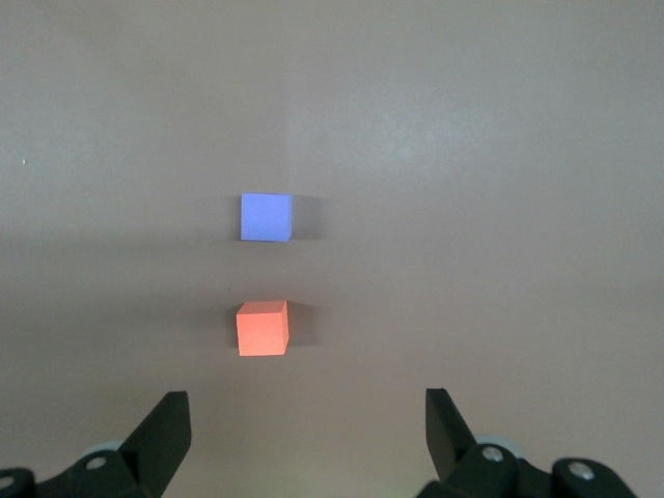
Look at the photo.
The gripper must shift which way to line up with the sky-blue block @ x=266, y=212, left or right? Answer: left
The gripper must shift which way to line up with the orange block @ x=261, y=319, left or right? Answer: left
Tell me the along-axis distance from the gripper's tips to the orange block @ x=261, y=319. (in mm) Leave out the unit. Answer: 369
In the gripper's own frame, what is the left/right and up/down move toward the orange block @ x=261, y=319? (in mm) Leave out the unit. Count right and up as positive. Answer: -83, -75
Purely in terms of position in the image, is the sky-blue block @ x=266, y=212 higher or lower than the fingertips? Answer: higher
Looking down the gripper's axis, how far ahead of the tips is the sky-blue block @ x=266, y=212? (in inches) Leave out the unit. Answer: 14.1
